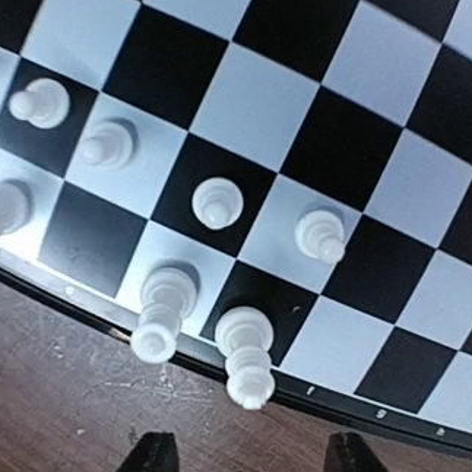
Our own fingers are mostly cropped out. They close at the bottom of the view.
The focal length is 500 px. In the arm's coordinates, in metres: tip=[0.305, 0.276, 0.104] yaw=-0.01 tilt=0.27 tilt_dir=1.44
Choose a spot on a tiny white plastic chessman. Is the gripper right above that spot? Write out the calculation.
Tiny white plastic chessman: at (243, 329)
Going straight down, the gripper lands at: (245, 373)
Error right in the image: about 0.000 m
Error up in the image: about 0.000 m
Image right, in the arm's axes = (cos(yaw), sin(yaw)) = (cos(-0.01), sin(-0.01)) = (1.000, -0.010)
Image up, in the arm's axes = (-sin(yaw), cos(yaw)) = (0.010, 1.000)
Move = error right * image right + error up * image up = 0.000 * (1.000, -0.010) + 0.000 * (0.010, 1.000) = (0.000, 0.000) m
New position = tip + move = (0.305, 0.276) + (0.000, 0.000) = (0.305, 0.276) m
Length of the move = sqrt(0.000^2 + 0.000^2) = 0.000 m
Lined up (within 0.02 m)? 0.000 < 0.02, so yes
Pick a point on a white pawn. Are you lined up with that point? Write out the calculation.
White pawn: at (41, 105)
Going straight down, the gripper lands at: (245, 373)
Error right in the image: about -0.061 m
Error up in the image: about 0.074 m
Image right, in the arm's axes = (cos(yaw), sin(yaw)) = (cos(-0.01), sin(-0.01)) = (1.000, -0.010)
Image up, in the arm's axes = (-sin(yaw), cos(yaw)) = (0.010, 1.000)
Move = error right * image right + error up * image up = -0.061 * (1.000, -0.010) + 0.074 * (0.010, 1.000) = (-0.060, 0.075) m
New position = tip + move = (0.305, 0.276) + (-0.060, 0.075) = (0.245, 0.351) m
Length of the move = sqrt((-0.060)^2 + 0.075^2) = 0.096 m
Lined up (within 0.02 m)? 0.096 >= 0.02, so no
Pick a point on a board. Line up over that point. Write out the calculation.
Board: at (357, 32)
Going straight down, the gripper lands at: (245, 373)
Error right in the image: about 0.039 m
Error up in the image: about 0.095 m
Image right, in the arm's axes = (cos(yaw), sin(yaw)) = (cos(-0.01), sin(-0.01)) = (1.000, -0.010)
Image up, in the arm's axes = (-sin(yaw), cos(yaw)) = (0.010, 1.000)
Move = error right * image right + error up * image up = 0.039 * (1.000, -0.010) + 0.095 * (0.010, 1.000) = (0.040, 0.095) m
New position = tip + move = (0.305, 0.276) + (0.040, 0.095) = (0.345, 0.371) m
Length of the move = sqrt(0.040^2 + 0.095^2) = 0.103 m
Lined up before the move (within 0.02 m)? 0.103 >= 0.02, so no
